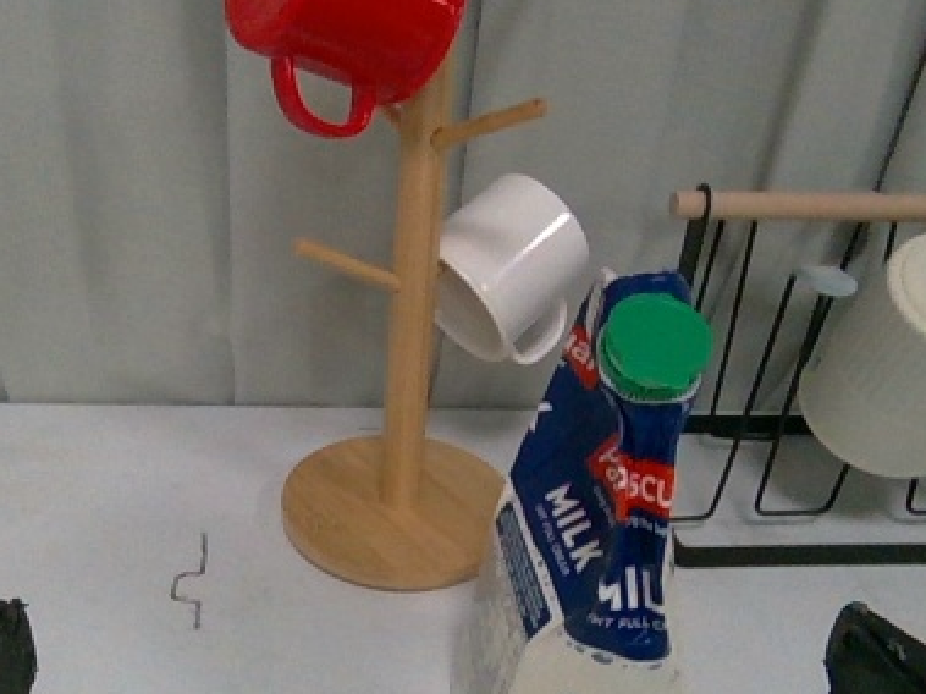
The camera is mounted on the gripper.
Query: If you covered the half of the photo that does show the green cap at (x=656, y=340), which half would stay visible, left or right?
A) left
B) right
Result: A)
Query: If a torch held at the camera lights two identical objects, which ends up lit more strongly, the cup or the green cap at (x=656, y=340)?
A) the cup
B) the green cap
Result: B)
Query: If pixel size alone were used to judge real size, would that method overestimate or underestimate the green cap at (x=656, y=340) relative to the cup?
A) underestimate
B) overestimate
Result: B)
